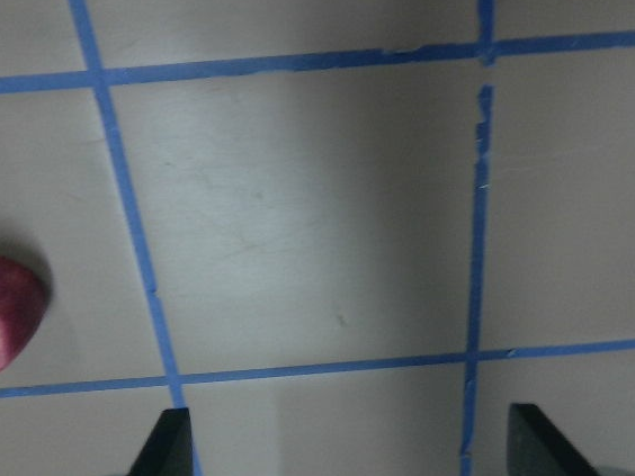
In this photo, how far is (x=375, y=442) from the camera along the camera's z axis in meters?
0.459

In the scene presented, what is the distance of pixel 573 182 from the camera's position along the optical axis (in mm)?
358

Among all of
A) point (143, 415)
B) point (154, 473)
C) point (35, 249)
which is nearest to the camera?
point (154, 473)

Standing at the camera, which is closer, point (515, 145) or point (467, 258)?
point (515, 145)

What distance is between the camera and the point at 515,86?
12.89 inches

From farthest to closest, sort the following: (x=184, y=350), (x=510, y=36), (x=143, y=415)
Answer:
(x=143, y=415)
(x=184, y=350)
(x=510, y=36)

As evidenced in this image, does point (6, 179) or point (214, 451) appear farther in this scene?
point (214, 451)

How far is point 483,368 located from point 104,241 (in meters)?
0.309

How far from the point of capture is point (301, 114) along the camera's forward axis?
330mm

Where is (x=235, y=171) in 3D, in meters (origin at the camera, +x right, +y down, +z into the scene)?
(-0.054, -0.044, 0.345)

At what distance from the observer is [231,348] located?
0.409 meters

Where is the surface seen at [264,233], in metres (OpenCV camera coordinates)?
(-0.038, -0.003, 0.366)

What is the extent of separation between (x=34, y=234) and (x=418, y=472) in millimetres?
378

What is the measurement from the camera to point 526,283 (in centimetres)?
39.2

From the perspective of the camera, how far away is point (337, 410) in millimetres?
441

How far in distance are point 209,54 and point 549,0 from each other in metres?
0.203

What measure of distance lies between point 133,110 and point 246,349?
197 mm

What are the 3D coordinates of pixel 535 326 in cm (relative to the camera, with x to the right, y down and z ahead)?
(16.9, 6.9, 41.0)

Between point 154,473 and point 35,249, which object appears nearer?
point 154,473

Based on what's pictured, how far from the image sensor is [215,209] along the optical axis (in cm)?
35.7

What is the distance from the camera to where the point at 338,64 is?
0.318m

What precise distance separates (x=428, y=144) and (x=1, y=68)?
0.269 metres

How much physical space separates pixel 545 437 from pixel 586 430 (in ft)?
1.309
